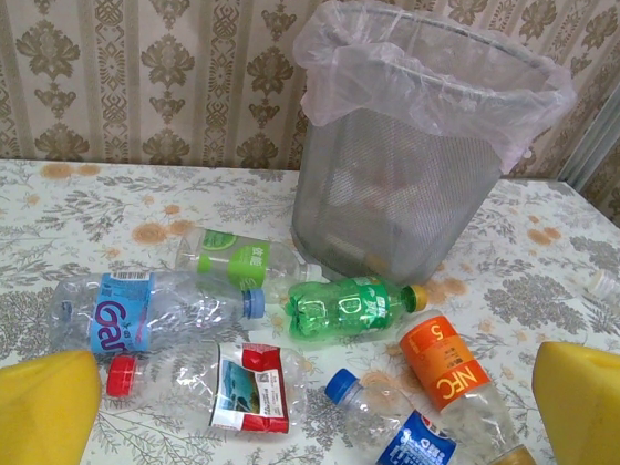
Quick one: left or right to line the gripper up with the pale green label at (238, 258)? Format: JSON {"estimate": "left"}
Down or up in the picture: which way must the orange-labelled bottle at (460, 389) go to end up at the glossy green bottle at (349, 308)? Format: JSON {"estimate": "up"}
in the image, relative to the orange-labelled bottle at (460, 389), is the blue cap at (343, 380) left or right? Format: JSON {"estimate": "left"}
